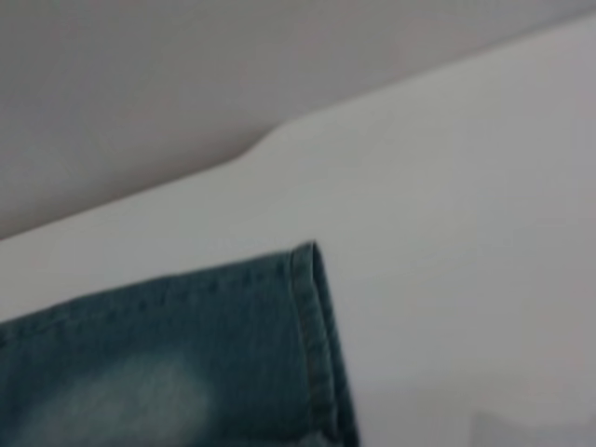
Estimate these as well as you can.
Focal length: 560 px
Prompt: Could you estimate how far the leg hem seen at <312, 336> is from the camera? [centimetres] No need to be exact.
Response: Looking through the camera, the leg hem seen at <312, 336> is about 35 cm away.

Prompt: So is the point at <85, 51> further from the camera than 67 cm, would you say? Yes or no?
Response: no

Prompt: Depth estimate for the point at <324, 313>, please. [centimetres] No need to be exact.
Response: Measured from the camera, the point at <324, 313> is 35 cm away.

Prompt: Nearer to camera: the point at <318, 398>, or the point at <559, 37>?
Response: From the camera's viewpoint, the closer of the point at <318, 398> and the point at <559, 37> is the point at <318, 398>.

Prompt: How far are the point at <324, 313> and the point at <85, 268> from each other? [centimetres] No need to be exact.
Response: The distance separating the point at <324, 313> and the point at <85, 268> is roughly 24 cm.

